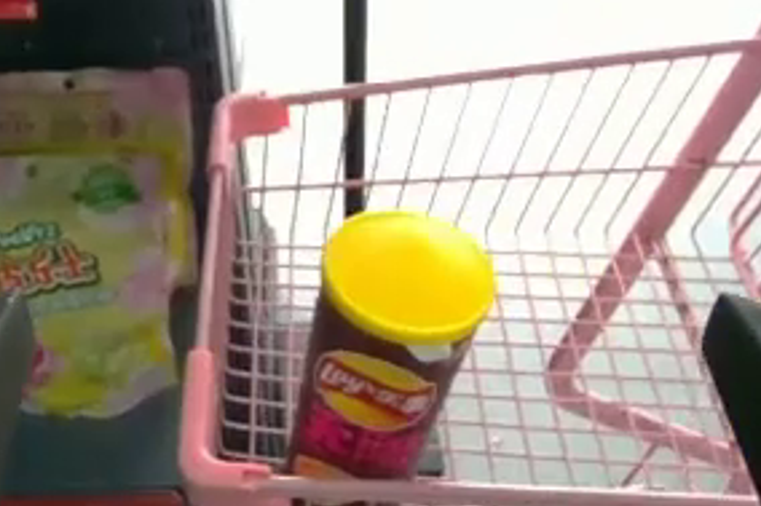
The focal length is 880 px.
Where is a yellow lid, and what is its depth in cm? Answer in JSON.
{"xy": [411, 282], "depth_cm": 33.3}
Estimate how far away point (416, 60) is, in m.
2.004
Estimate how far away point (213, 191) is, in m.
0.510
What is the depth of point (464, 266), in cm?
34.0
